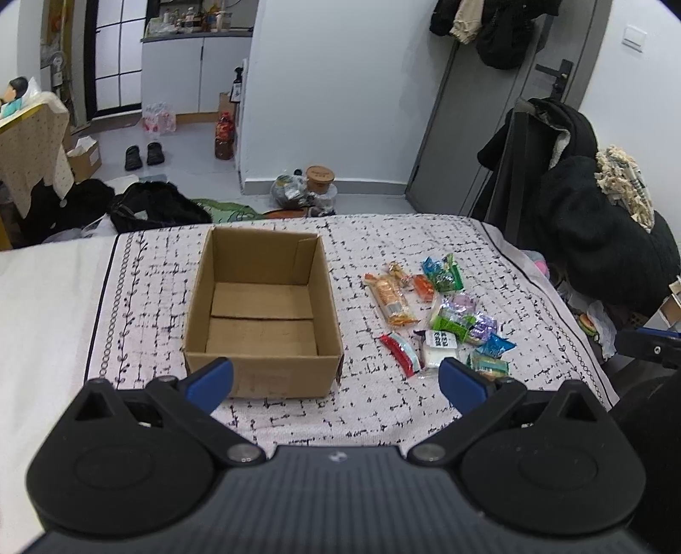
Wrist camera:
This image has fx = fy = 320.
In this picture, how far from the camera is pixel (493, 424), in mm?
Roughly 67 mm.
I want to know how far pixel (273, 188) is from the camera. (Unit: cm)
The depth is 142.5 cm.
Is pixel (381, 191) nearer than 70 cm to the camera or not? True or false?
False
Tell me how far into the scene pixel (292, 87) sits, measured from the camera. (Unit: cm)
It's roughly 122.3 cm from the lens.
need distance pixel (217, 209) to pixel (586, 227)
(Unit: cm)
Roughly 139.9 cm.
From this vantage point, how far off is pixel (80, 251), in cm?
About 44.4 cm from the camera.
